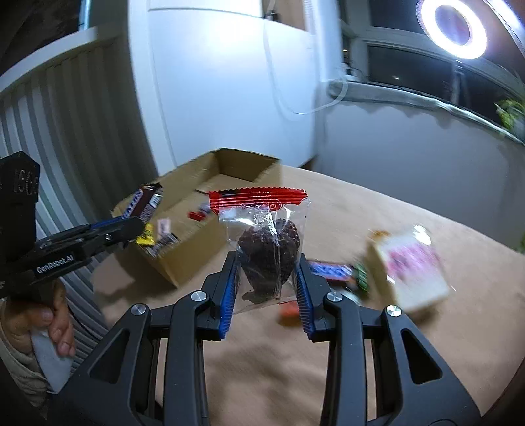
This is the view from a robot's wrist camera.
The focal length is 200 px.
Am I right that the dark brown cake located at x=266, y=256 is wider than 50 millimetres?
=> no
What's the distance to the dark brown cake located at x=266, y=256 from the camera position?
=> 9.7 centimetres
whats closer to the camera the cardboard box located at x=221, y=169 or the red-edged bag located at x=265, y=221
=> the red-edged bag
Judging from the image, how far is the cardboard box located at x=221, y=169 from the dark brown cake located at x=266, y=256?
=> 36.8 centimetres
